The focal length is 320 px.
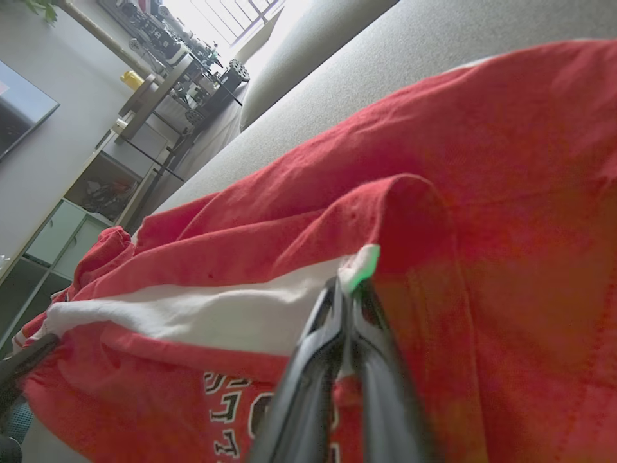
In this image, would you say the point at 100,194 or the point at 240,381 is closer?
the point at 240,381

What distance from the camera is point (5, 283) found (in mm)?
1854

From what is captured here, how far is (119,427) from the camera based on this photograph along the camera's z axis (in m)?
0.174

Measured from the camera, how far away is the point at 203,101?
107.82 inches

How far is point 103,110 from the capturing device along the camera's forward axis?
9.090 ft

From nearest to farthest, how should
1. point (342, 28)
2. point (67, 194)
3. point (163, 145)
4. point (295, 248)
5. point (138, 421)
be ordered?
point (295, 248) → point (138, 421) → point (342, 28) → point (67, 194) → point (163, 145)

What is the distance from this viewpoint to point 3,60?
2.326 meters

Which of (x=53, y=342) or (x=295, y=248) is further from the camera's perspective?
(x=53, y=342)

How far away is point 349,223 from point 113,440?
177 millimetres

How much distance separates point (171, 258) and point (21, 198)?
2642 mm

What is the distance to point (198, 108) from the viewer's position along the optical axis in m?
2.754

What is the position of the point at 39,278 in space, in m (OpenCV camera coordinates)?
(-1.488, 0.259, 1.880)

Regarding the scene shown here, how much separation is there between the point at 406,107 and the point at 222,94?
2.879m

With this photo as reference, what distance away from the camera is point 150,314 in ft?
0.545

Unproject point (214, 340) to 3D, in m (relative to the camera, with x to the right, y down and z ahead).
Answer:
(-0.037, 0.043, 0.130)

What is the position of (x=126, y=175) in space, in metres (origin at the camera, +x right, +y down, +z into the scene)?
(-1.281, -0.399, 2.388)

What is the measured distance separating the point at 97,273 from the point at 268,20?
3.534 m

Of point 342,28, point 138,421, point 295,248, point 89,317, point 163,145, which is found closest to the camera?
point 295,248

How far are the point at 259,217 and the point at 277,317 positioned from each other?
0.158ft

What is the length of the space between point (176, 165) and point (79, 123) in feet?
2.508

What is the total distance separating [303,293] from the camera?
107 mm

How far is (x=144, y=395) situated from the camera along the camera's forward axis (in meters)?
0.161

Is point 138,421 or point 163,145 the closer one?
point 138,421
